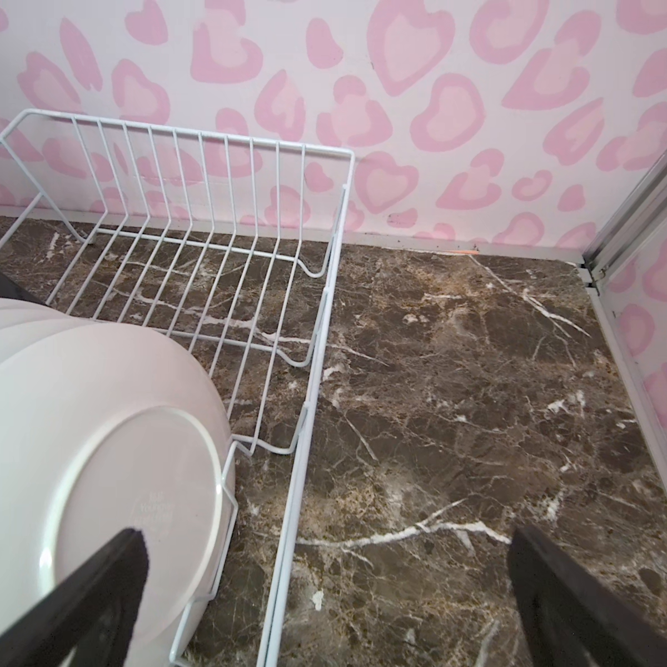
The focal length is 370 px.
Can you tell me the distance from the gripper's fingers to the dish rack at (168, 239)? -> approx. 42.9 cm
